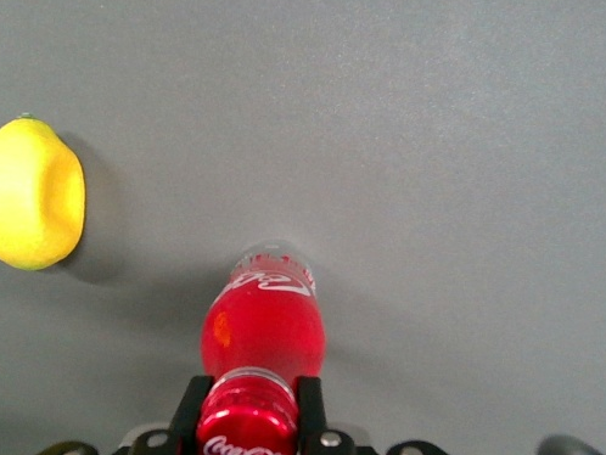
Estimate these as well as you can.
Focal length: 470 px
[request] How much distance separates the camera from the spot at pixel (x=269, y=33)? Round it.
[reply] 28 centimetres
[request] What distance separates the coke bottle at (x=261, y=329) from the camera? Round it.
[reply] 16 centimetres
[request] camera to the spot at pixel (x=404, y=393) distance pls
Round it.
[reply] 31 centimetres
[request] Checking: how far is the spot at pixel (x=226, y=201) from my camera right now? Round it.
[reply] 29 centimetres
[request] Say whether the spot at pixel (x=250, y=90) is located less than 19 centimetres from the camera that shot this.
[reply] No
